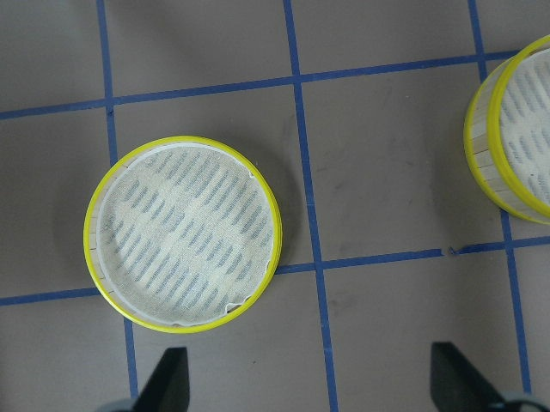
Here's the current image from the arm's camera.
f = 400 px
Question: How far is the spot at [220, 116] from where the picture was taken? No need to be exact. Answer in a sentence.
Answer: Measured from the camera, the spot at [220, 116] is 0.51 m away.

Question: In this picture, how far from the camera is the spot at [510, 19]? No need to be exact. Answer in a sentence.
Answer: From the lens, the spot at [510, 19] is about 0.51 m away.

Question: depth of the spot at [18, 274]
No need to be exact. Answer in a sentence.
Answer: From the lens, the spot at [18, 274] is about 0.50 m away.

Question: What is the distance between the camera and the spot at [198, 112]? No need to be exact. Tell me briefly.
Answer: The depth at the spot at [198, 112] is 0.51 m.

Question: Distance of the spot at [473, 181] from the lens? No need to be exact. Tell me briefly.
Answer: The depth at the spot at [473, 181] is 0.50 m.

Question: In the actual world, the spot at [220, 116] is how far from the spot at [473, 181]? No need to be exact. Answer in a sentence.
Answer: The 3D distance between the spot at [220, 116] and the spot at [473, 181] comes to 0.33 m.

Question: Give the 3D distance separating the spot at [18, 274] and the spot at [198, 112]. No need to be exact. Answer in a sentence.
Answer: The vector from the spot at [18, 274] to the spot at [198, 112] has a length of 0.31 m.

